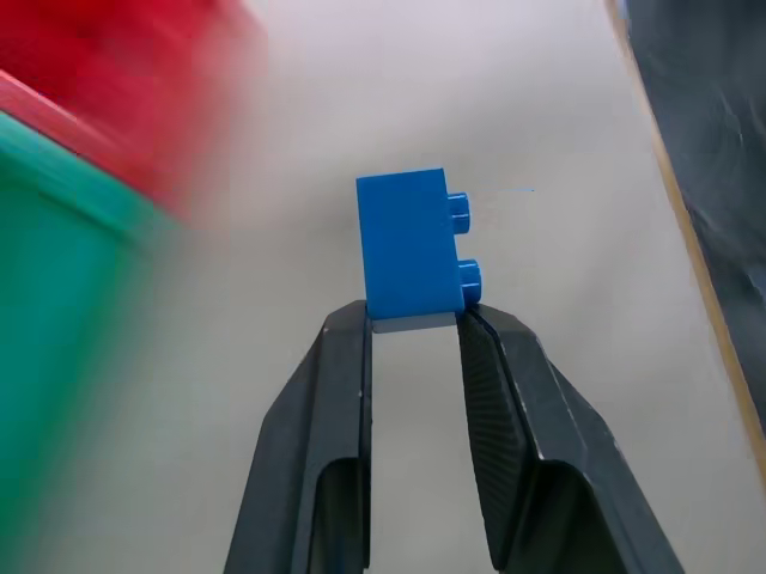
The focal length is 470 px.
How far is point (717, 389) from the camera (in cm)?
14.9
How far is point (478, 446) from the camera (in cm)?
7.8
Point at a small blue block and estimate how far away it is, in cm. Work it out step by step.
Location: (411, 246)
Endpoints: (411, 172), (427, 327)
Apparent size = sqrt((427 - 411)^2 + (327 - 172)^2) = 156 px
Physical size: about 3.2 cm
Distance from the camera = focal length * physical size / apparent size = 470 * 3.2 / 156 = 9.6 cm
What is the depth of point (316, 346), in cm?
7.7
